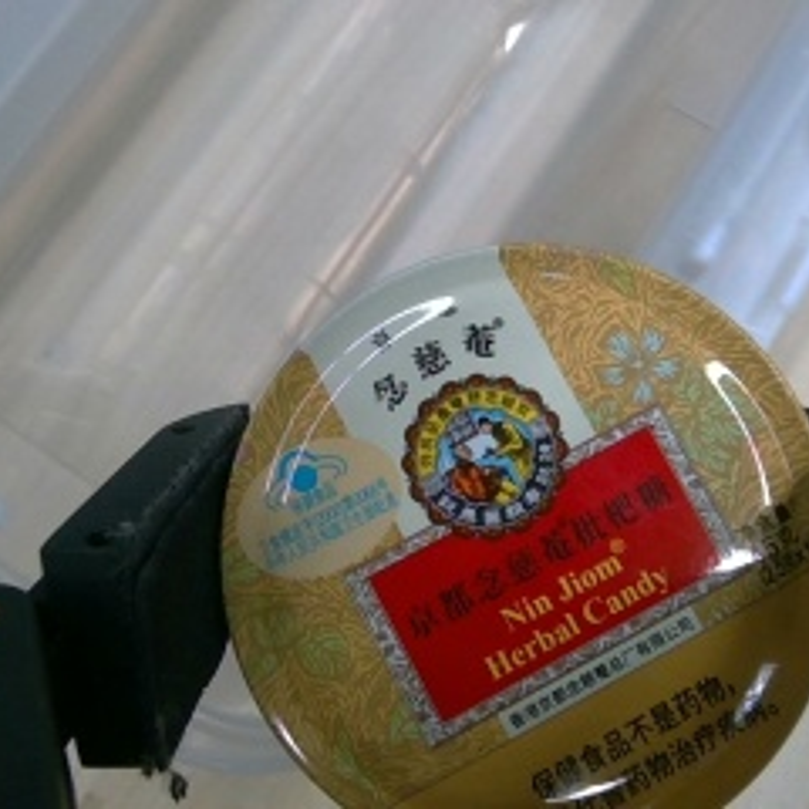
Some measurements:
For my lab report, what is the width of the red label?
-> 1.4 cm
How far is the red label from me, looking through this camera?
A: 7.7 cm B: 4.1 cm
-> A
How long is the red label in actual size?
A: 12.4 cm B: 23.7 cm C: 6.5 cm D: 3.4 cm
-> D
